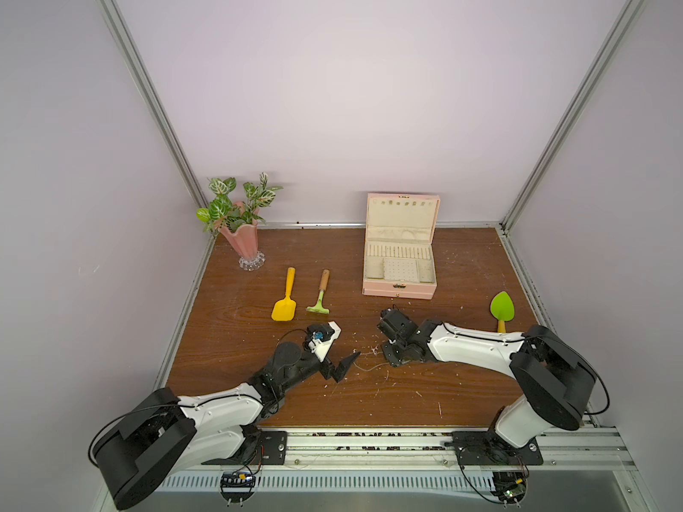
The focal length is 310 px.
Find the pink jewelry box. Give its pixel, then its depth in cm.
(400, 258), 104.9 cm
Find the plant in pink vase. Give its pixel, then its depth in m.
(239, 221), 0.966 m
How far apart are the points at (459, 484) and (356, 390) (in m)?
0.308
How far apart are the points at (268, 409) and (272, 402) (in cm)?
1.7
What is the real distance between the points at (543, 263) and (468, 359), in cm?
78.3
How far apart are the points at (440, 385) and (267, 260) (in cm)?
70.4
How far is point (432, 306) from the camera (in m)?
1.006
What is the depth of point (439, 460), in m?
0.741
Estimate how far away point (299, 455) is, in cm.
74.6
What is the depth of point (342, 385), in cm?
84.7
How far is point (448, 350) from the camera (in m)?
0.594
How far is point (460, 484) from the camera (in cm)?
70.7
